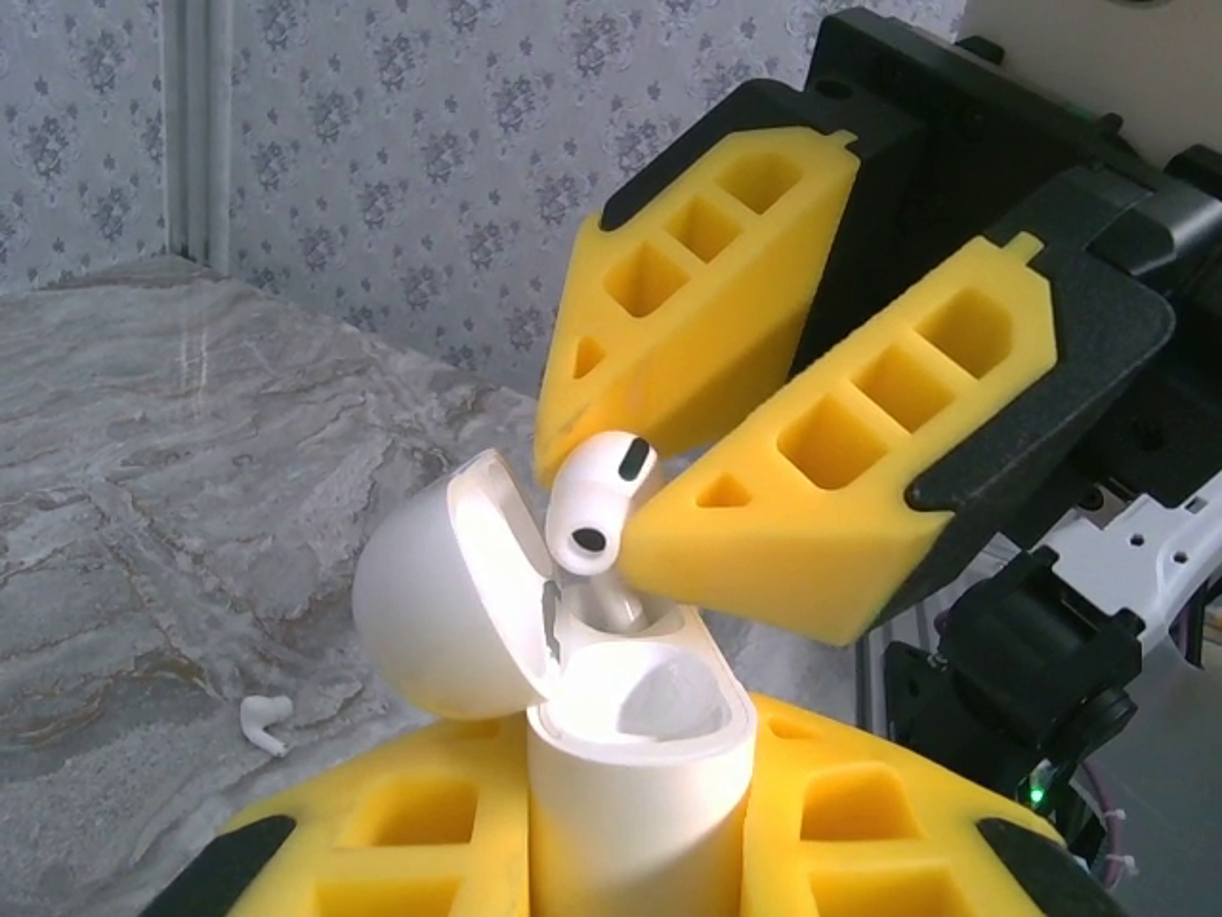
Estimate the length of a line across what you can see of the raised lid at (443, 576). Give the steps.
True size ≈ 2.1 cm
Opposite edges: (406, 501), (512, 712)
Size in pixels = √((512 - 406)² + (712 - 501)²) = 236 px
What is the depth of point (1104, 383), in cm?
8.7
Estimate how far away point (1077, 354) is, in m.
0.089
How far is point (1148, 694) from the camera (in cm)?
58.5
